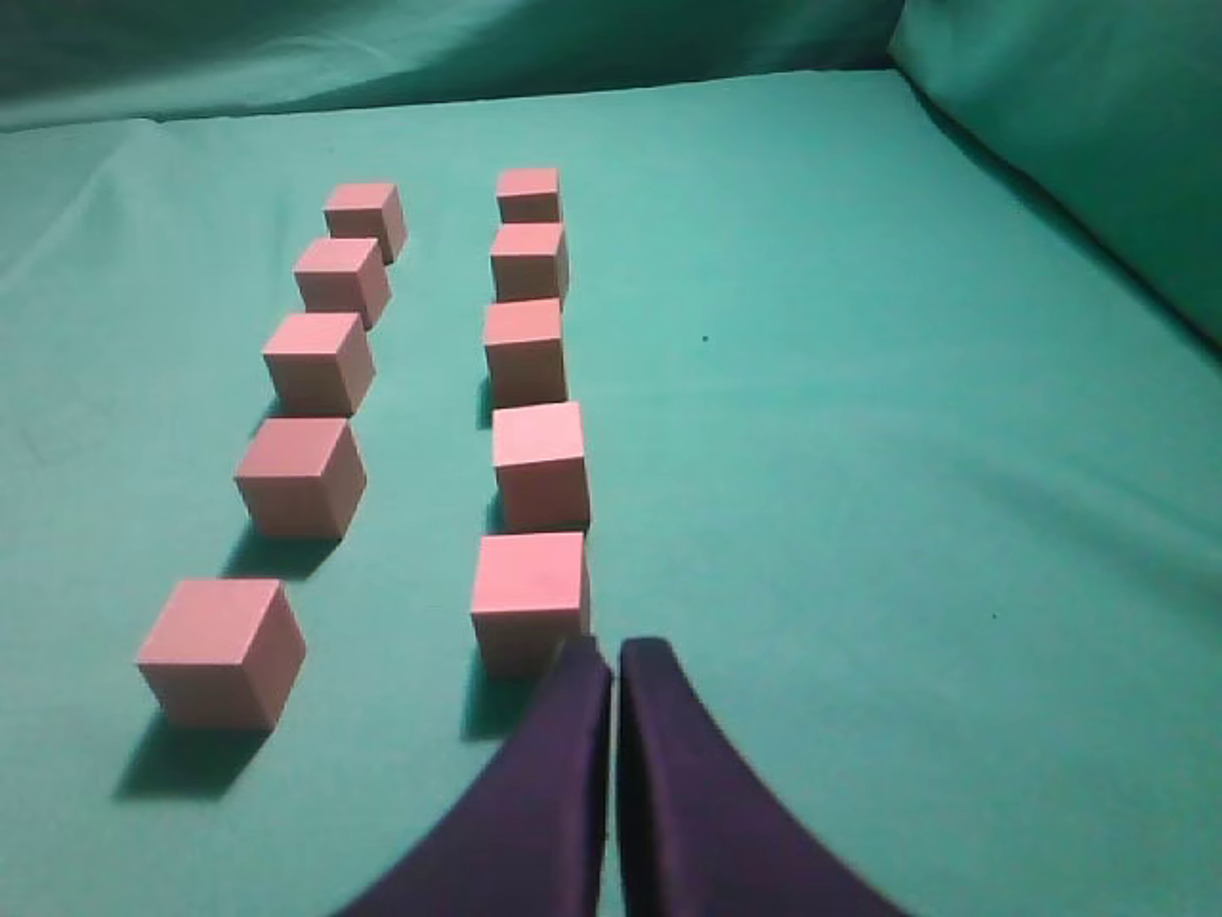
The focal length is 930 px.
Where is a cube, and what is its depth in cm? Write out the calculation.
Location: (222, 654)
Endpoints: (221, 579), (221, 726)
Size in the image = 726 - 579 = 147 px
Physical size ≈ 4.0 cm
Distance from the camera = focal length * physical size / size in the image = 930 * 4.0 / 147 = 25.3 cm
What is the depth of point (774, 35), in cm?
65.6
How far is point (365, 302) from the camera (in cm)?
41.9
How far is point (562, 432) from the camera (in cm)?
30.8
